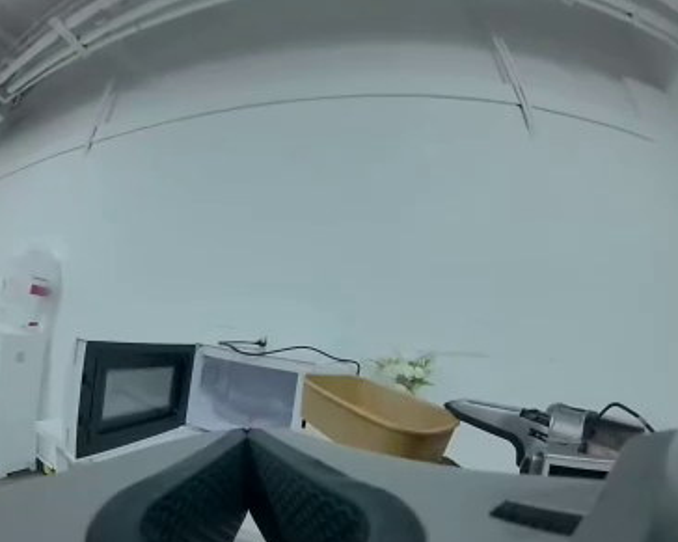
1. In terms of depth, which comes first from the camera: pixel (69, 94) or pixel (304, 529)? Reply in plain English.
Out of pixel (69, 94) and pixel (304, 529), closest to the camera is pixel (304, 529).
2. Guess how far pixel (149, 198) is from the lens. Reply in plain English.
From the viewpoint of this photo, pixel (149, 198) is 4.3 feet away.
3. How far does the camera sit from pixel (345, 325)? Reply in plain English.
Pixel (345, 325) has a depth from the camera of 3.5 feet.
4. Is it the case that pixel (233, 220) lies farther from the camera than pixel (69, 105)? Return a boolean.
false
